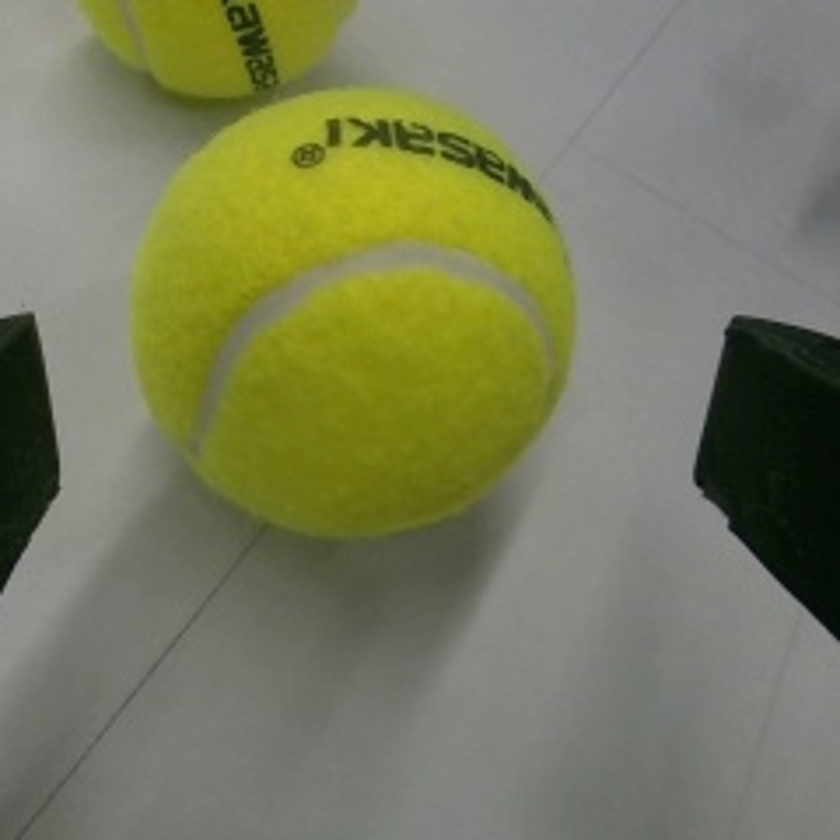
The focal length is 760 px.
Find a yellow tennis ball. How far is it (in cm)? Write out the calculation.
Pixel: (358, 288)
Edge pixels: (355, 92), (355, 533)
Apparent span = 533 - 92 = 441 px
True span ≈ 5.5 cm
Depth = focal length × true span / apparent span = 760 × 5.5 / 441 = 9.5 cm
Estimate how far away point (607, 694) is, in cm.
12.9
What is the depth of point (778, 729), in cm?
13.1
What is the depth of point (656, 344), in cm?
17.1
